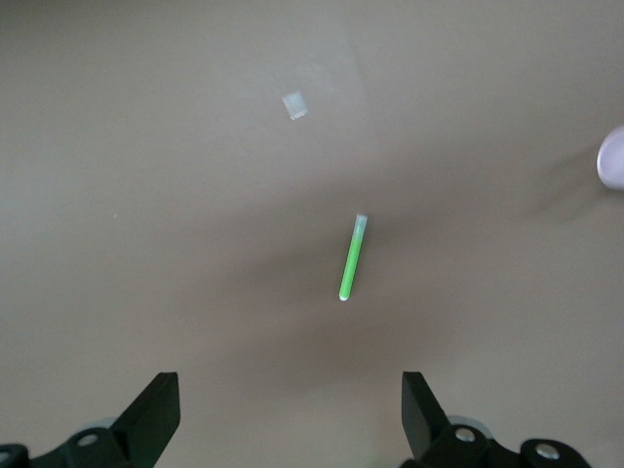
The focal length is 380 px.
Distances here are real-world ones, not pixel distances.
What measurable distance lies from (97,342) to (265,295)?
28.4 centimetres

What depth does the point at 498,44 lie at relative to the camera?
0.477 m

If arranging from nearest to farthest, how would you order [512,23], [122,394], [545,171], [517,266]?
[512,23], [545,171], [517,266], [122,394]

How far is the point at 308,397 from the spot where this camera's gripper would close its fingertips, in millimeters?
504

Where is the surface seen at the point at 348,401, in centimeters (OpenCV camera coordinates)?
(5.6, 27.2, 62.8)

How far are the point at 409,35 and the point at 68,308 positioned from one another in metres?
0.631

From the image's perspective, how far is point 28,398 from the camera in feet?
2.063

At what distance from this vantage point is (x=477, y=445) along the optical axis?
9.9 centimetres

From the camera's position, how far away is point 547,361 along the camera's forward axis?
605 millimetres

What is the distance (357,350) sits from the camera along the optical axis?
60.1 cm

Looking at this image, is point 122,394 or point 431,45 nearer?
point 431,45

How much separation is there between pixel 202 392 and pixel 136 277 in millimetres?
221

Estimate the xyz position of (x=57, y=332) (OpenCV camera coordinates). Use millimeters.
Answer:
(-410, 151, 595)

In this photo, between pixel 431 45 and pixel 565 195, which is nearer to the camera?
pixel 431 45

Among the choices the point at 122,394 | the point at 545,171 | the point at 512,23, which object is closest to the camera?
the point at 512,23

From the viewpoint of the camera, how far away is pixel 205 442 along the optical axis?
2.145 ft

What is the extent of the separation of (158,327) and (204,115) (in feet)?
1.086

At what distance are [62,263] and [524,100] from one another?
69.4cm

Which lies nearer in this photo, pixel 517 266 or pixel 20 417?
pixel 517 266

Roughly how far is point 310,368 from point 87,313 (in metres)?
0.361

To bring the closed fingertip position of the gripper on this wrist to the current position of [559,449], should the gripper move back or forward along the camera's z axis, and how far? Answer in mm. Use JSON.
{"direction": "back", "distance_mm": 71}

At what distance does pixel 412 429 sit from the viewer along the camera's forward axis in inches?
5.16

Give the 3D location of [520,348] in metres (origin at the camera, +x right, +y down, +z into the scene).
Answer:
(0.328, 0.176, 0.599)

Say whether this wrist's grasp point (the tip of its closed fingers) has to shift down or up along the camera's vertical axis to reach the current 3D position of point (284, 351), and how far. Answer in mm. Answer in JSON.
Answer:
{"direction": "down", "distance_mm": 118}

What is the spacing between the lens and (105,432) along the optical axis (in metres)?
0.106

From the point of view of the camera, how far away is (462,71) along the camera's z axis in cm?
48.6

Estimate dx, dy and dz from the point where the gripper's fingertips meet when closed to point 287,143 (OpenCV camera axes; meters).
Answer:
(-0.028, -0.190, 0.348)
